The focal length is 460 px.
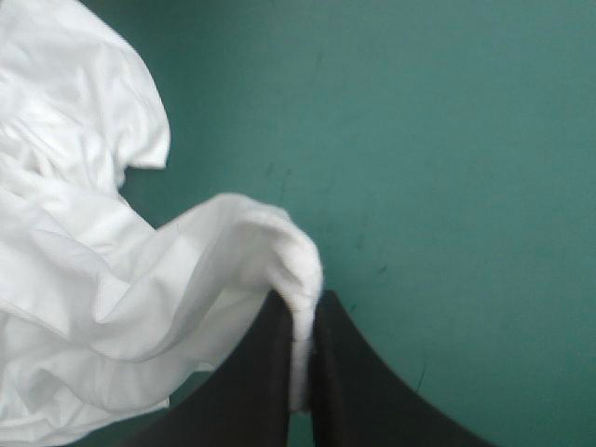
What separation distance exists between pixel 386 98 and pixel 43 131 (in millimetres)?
230

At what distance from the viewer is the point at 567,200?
31.5cm

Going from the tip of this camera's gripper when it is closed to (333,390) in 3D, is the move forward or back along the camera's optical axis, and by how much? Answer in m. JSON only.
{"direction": "back", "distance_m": 0.047}

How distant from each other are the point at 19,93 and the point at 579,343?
1.342 ft

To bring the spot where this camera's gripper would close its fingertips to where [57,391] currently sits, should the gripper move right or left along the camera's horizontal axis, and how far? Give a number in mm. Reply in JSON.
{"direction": "left", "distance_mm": 146}

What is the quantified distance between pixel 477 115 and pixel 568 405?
0.201 meters

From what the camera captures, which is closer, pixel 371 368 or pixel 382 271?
pixel 371 368

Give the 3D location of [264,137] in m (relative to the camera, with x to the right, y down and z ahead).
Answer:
(-0.022, -0.045, 0.321)

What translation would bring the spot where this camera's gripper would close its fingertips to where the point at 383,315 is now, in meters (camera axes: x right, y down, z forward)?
(0.057, 0.044, 0.189)

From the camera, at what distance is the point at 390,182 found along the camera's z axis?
1.043ft

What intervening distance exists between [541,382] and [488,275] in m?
0.076

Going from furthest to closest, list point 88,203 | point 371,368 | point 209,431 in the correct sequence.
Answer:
point 88,203, point 371,368, point 209,431

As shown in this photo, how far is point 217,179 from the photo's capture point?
12.56 inches

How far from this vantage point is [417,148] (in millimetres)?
319

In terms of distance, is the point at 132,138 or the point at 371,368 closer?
the point at 371,368

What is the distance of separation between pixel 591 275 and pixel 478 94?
0.470ft

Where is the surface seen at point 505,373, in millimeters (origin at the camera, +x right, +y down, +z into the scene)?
(137, 113, 306)

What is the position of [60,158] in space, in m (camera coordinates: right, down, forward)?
(-0.150, -0.027, 0.293)

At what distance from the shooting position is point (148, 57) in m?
0.324

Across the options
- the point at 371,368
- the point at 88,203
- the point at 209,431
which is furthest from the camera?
the point at 88,203

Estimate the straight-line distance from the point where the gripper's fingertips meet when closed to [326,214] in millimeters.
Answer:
197

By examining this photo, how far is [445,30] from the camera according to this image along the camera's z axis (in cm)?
32.4

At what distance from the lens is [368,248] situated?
31.5 cm

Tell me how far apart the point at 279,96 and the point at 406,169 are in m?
0.102

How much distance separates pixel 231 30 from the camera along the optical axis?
12.82 inches

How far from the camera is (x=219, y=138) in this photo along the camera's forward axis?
321mm

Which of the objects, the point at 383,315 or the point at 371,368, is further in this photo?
the point at 383,315
